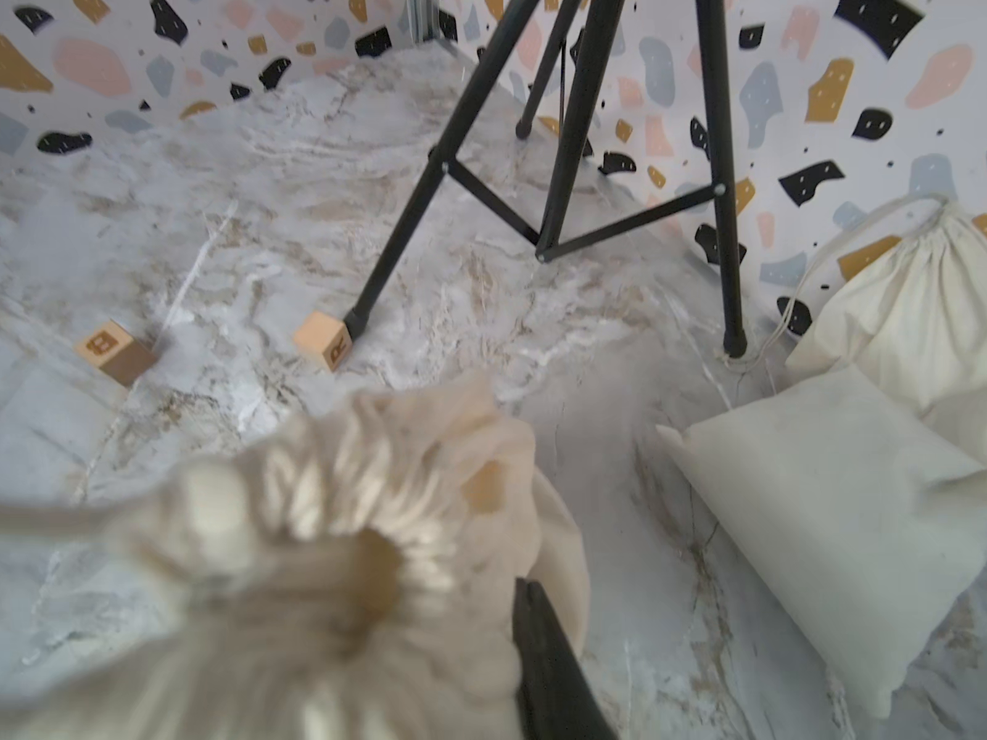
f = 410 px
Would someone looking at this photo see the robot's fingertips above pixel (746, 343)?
no

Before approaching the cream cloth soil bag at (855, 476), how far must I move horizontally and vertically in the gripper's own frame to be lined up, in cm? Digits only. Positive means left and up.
[-19.9, -6.5]

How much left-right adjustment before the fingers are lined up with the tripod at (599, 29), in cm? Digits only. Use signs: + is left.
-5.7

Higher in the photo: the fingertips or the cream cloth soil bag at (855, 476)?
the cream cloth soil bag at (855, 476)

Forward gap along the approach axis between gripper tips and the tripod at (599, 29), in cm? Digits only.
22.9

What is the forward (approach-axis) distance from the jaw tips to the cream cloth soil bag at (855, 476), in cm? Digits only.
12.0

